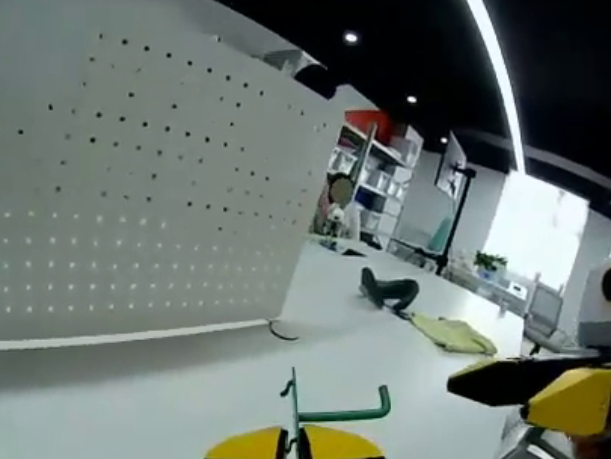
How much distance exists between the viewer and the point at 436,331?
73.1 centimetres

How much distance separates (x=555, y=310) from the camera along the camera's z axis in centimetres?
274.3

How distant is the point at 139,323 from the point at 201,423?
0.521 feet

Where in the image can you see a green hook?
(338, 415)

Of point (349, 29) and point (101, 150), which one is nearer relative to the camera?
point (101, 150)

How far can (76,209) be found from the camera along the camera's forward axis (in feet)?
0.84

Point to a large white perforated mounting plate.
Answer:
[67,165]

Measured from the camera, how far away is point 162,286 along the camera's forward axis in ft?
1.18

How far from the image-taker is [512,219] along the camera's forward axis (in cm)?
472.8

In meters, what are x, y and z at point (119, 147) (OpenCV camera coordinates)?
(-0.183, -0.089, 0.275)

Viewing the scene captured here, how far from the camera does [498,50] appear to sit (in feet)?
6.30

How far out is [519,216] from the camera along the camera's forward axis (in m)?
4.66

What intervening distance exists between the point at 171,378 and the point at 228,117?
306 mm

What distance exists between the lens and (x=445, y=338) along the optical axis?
697 millimetres

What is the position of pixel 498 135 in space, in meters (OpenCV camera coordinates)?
(3.082, -1.620, 4.307)

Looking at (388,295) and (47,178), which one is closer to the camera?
(47,178)

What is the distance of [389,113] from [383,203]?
1.54m

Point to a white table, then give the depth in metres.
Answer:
(144, 422), 0.224 metres

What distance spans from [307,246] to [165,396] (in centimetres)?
107.9

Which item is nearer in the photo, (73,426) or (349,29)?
(73,426)
